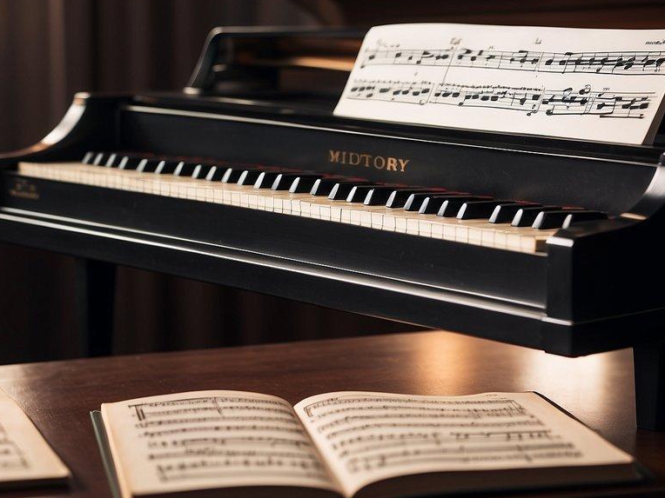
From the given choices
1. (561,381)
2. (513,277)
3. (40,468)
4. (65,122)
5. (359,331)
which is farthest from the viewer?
(359,331)

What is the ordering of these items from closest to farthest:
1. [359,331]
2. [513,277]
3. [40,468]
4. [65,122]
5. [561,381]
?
[40,468] < [513,277] < [561,381] < [65,122] < [359,331]

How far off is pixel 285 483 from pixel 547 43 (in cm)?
90

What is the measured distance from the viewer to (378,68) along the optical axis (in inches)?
81.9

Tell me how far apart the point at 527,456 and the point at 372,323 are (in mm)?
2511

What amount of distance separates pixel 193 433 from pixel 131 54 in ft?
9.27

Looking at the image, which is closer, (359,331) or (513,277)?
(513,277)

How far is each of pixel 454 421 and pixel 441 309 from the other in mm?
281

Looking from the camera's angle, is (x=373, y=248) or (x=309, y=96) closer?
(x=373, y=248)

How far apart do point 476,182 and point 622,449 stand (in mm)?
509

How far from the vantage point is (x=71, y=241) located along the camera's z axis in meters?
2.23

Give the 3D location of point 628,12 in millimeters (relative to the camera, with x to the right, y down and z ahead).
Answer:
(549, -439, 2277)

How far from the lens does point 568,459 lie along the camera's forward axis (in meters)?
1.35

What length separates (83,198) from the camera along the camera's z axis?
2.19 metres

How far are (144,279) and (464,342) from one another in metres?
2.13

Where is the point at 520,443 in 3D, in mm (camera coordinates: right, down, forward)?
(212, 219, 1382)

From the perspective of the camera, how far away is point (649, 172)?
64.1 inches

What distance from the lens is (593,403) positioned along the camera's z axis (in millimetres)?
1747

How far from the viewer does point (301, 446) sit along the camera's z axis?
1.34 meters

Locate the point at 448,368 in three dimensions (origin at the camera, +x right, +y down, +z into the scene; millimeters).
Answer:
(180, 187, 1904)

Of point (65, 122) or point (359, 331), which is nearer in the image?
point (65, 122)

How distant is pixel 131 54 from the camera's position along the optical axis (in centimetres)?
400

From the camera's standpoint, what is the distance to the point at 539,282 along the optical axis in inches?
60.7
